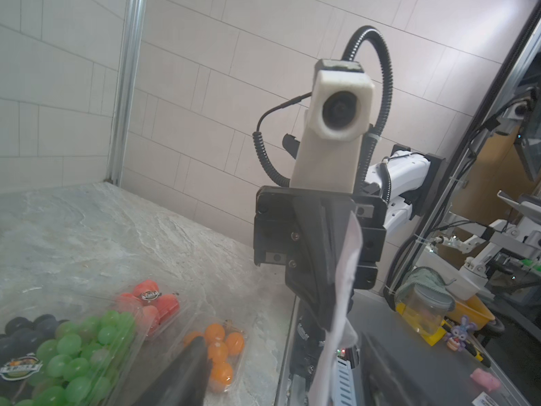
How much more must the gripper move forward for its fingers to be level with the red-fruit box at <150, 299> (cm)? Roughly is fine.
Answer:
Approximately 20 cm.
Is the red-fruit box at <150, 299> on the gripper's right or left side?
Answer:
Left.
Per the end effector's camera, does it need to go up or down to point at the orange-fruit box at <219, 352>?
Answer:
Down.
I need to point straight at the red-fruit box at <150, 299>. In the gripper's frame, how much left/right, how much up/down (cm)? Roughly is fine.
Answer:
Left by 21 cm, down by 19 cm.
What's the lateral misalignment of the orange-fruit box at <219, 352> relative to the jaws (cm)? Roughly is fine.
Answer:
Left by 9 cm.
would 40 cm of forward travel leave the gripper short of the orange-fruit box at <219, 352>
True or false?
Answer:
False.
